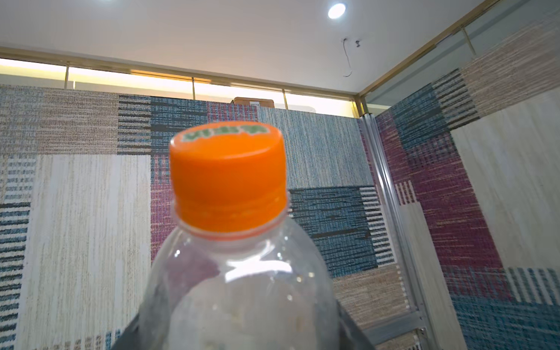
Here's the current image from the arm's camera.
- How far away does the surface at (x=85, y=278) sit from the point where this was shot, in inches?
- 16.1in
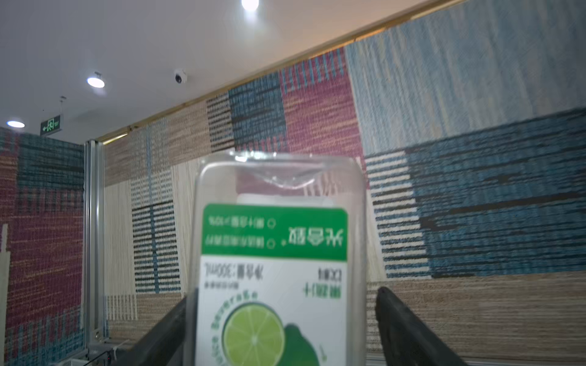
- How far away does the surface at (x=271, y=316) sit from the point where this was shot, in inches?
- 2.7in
